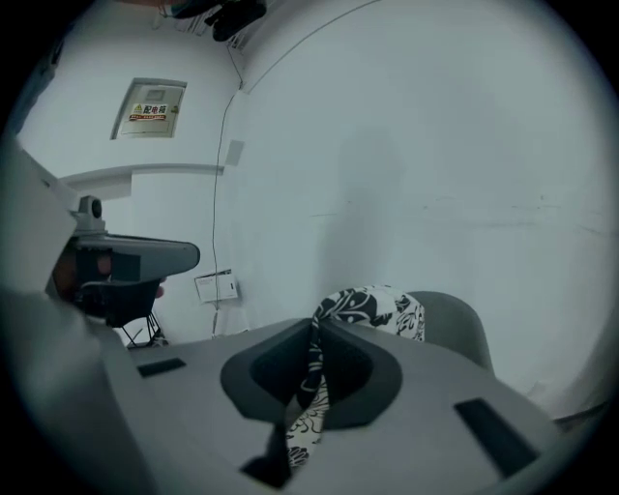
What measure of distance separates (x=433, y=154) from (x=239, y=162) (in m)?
1.19

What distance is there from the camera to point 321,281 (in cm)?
60.1

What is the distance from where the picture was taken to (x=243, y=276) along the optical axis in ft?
3.77

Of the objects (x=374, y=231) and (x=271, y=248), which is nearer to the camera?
(x=374, y=231)

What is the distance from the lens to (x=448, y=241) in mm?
299

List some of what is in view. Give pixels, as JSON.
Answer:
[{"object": "fabric", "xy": [372, 310]}]

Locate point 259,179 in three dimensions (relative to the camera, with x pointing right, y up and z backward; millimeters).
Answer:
(-323, 403, -806)

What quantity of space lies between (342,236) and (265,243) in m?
0.52

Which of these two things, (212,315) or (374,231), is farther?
(212,315)

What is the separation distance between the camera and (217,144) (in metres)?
0.87

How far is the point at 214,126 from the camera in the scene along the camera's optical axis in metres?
0.82

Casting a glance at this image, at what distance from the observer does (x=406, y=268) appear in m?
0.38

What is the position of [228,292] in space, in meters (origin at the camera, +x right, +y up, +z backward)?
(-0.651, -0.359, -1.004)

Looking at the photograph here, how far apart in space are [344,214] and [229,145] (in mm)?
1011

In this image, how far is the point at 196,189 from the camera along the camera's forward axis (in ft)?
2.92

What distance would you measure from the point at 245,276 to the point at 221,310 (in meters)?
0.35

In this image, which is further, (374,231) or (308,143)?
(308,143)

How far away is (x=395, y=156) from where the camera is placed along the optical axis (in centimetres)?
35.0
